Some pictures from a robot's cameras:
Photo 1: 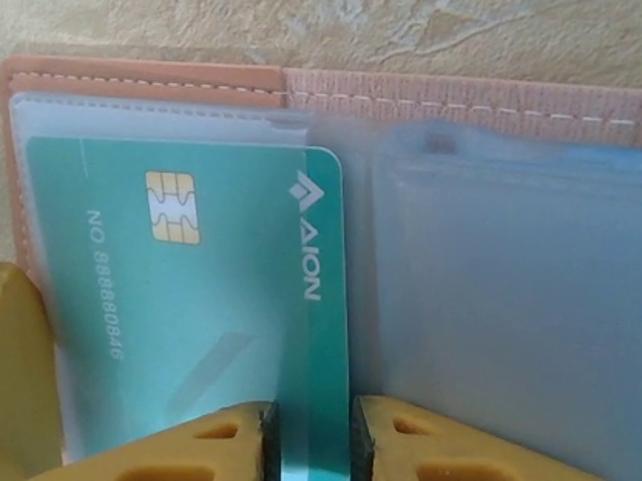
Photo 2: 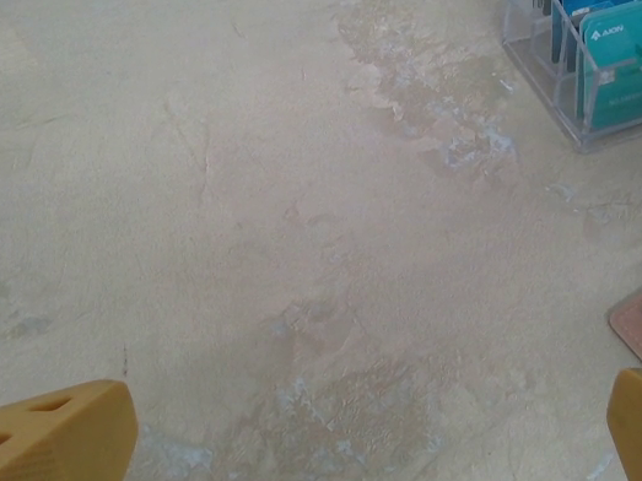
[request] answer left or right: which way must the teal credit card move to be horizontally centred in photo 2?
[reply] left
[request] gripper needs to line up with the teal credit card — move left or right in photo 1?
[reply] left
